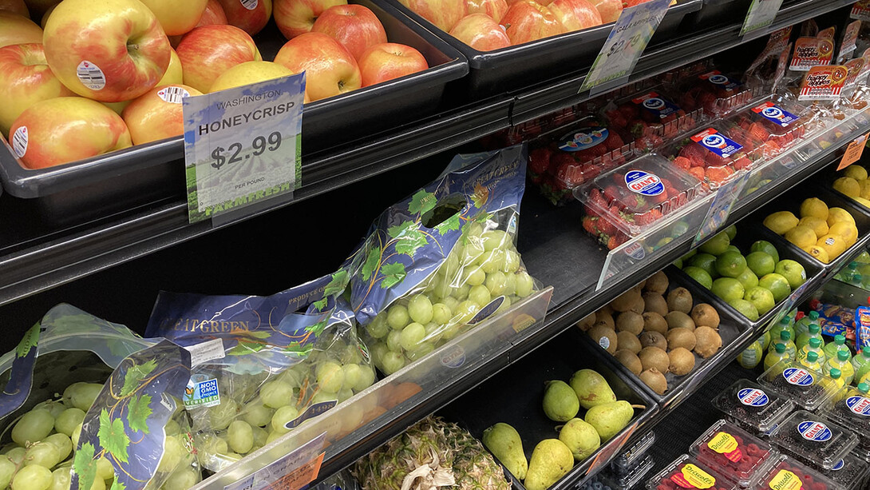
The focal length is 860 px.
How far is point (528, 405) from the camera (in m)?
1.287
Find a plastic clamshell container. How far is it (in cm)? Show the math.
Location: (637, 195)
Opposite edges: (585, 208), (697, 181)
Span in the image = sqrt((697 - 585)^2 + (208 - 181)^2) = 115 px
Real span: about 16.1 cm
Distance = focal length * real span / span in the image = 860 * 16.1 / 115 = 120.4 cm
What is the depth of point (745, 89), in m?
1.482
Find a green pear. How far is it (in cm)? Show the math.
Location: (506, 448)
Opposite edges: (492, 425), (524, 477)
Span in the image = sqrt((524 - 492)^2 + (477 - 425)^2) = 61 px
Real span: about 8.2 cm
Distance = focal length * real span / span in the image = 860 * 8.2 / 61 = 115.6 cm
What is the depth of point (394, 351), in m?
0.918
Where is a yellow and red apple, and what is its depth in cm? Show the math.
Location: (66, 132)
Opposite edges: (9, 137), (126, 125)
Span in the image = sqrt((126 - 9)^2 + (137 - 125)^2) = 118 px
Real span: about 8.6 cm
Distance = focal length * real span / span in the image = 860 * 8.6 / 118 = 62.7 cm
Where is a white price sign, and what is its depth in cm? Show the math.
Location: (243, 146)
Opposite edges: (191, 221), (295, 75)
Span in the image = sqrt((295 - 191)^2 + (221 - 75)^2) = 179 px
Real span: about 13.7 cm
Distance = focal length * real span / span in the image = 860 * 13.7 / 179 = 65.8 cm
